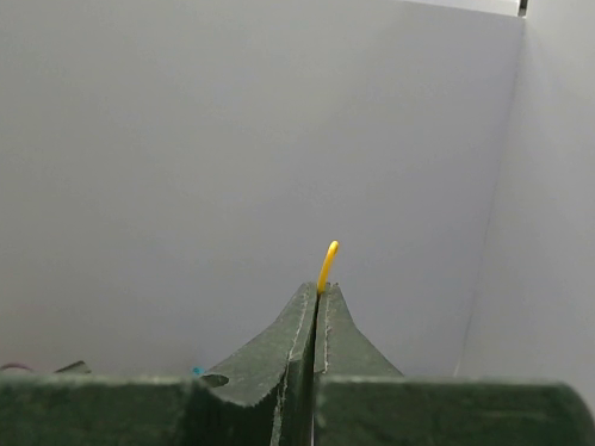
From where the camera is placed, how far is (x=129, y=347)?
0.838m

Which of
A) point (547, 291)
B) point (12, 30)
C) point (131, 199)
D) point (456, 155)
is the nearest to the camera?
point (12, 30)

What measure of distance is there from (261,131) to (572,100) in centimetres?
54.8

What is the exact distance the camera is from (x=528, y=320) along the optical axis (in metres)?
0.905

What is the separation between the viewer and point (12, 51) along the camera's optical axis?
26.36 inches

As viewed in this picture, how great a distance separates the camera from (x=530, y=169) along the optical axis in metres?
0.890

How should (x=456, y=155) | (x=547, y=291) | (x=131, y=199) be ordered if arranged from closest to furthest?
1. (x=131, y=199)
2. (x=547, y=291)
3. (x=456, y=155)

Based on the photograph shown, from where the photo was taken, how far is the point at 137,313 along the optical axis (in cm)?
82.5

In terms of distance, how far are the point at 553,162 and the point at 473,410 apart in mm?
936

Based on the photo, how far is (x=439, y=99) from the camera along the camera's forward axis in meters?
0.884

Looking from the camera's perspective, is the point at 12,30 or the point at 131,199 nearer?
the point at 12,30

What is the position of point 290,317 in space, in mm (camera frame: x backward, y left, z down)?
(-112, 2, 23)

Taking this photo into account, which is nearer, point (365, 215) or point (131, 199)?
point (131, 199)

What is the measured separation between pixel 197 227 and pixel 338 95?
0.332 m

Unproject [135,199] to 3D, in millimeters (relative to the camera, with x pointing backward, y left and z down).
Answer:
(-774, 258, -37)

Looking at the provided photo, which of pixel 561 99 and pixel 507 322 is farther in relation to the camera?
pixel 507 322

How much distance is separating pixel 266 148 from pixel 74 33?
318 millimetres

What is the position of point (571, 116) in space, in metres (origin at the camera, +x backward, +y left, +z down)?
(-0.793, -0.486, -0.190)

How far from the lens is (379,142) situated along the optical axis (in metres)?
0.873

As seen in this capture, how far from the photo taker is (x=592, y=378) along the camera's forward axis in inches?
30.18

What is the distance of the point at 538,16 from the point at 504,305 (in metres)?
0.582

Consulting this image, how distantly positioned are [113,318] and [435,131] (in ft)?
2.232

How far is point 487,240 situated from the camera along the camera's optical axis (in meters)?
1.020
